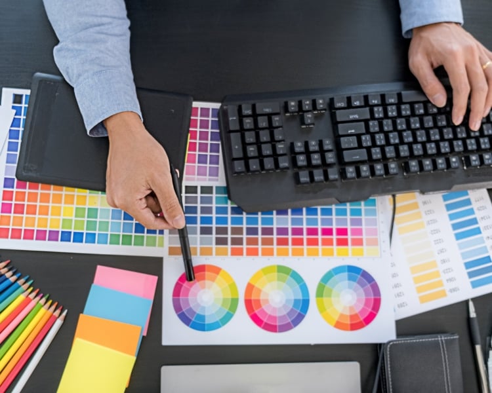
depth reading for the colored pencil seen at (37, 355): 867 mm.
depth at the color palette card seen at (273, 265): 919 mm.
depth to pixel (164, 275): 901 mm.
